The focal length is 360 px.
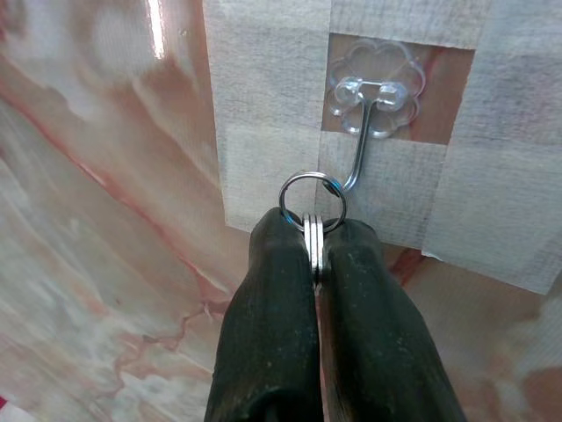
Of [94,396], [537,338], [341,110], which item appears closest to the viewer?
[341,110]

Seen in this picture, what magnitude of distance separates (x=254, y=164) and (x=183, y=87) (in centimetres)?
3.2

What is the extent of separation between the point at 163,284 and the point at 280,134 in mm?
117

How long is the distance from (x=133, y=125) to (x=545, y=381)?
0.173 metres

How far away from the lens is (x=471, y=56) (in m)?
0.079

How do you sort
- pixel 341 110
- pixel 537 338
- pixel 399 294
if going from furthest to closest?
1. pixel 537 338
2. pixel 341 110
3. pixel 399 294

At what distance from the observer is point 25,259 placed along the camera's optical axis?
0.766 feet

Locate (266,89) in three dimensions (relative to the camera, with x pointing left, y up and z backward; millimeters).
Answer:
(5, 33, -99)

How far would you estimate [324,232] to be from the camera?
0.354 feet

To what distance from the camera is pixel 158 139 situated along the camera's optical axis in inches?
4.96

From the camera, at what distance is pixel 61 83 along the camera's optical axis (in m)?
0.128

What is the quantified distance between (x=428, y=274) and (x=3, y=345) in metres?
0.481

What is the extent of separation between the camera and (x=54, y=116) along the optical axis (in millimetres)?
139

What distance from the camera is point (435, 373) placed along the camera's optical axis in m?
0.060

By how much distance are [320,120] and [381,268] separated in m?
0.044

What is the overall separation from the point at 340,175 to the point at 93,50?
0.088m

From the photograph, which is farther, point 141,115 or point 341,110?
point 141,115

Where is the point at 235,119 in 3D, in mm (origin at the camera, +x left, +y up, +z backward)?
(15, 28, -109)

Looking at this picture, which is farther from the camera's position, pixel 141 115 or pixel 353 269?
pixel 141 115

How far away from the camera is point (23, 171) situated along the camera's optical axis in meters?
0.170

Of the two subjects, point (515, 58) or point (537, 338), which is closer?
point (515, 58)

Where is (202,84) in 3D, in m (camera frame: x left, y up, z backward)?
(0.025, 0.037, -0.106)

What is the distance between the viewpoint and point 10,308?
310mm
